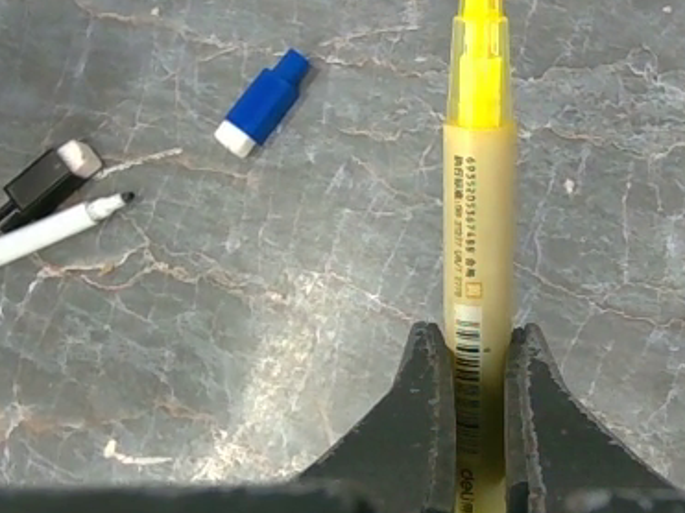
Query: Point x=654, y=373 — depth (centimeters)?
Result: 24.8 cm.
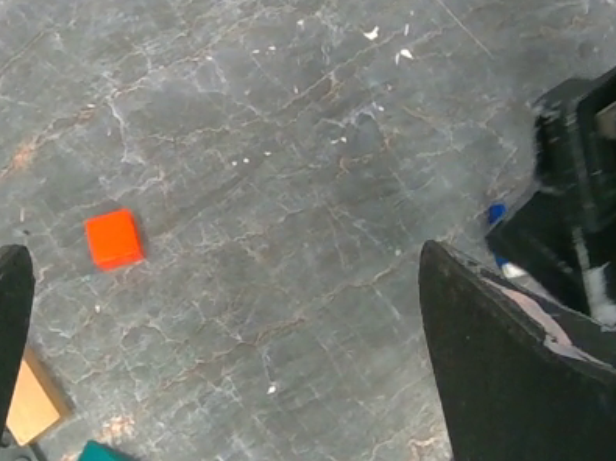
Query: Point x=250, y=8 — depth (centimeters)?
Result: 42.6 cm.
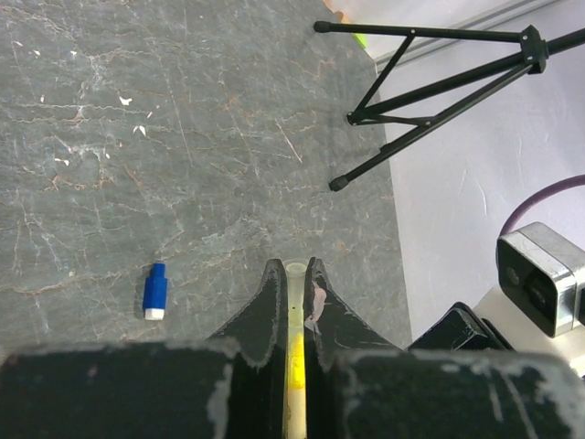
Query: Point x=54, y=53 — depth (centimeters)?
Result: 27.5 cm.
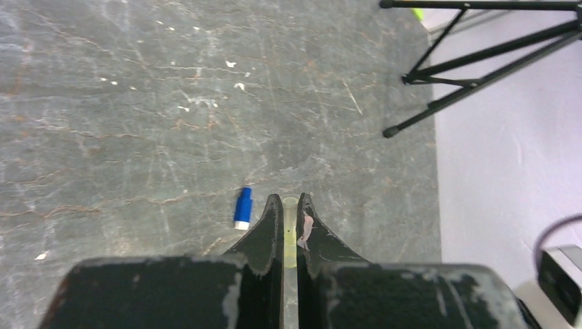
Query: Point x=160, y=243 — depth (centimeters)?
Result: 24.3 cm.
